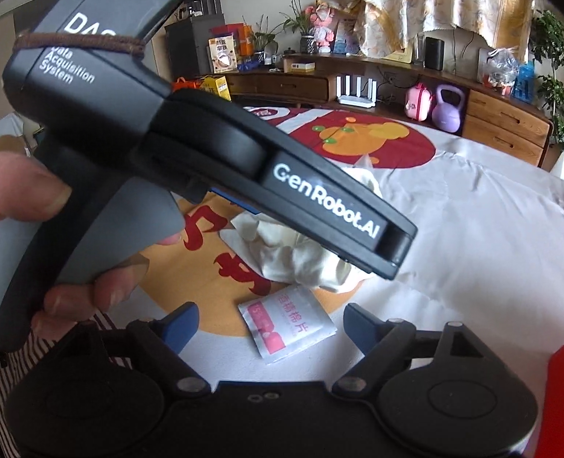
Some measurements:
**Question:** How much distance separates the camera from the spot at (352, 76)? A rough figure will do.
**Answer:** About 144 cm.

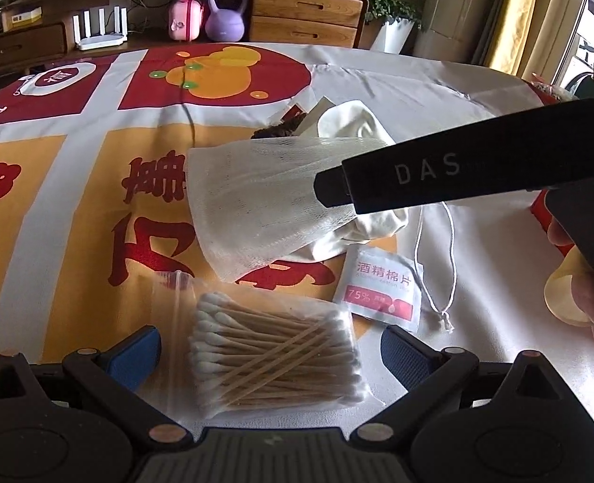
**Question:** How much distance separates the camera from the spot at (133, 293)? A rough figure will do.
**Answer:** About 15 cm.

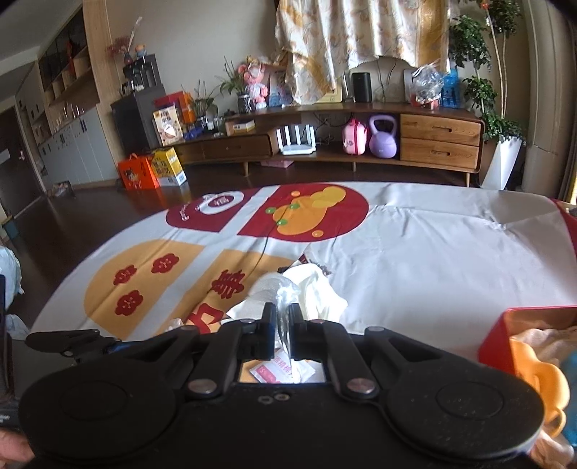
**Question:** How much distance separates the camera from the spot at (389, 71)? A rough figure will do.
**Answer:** About 135 cm.

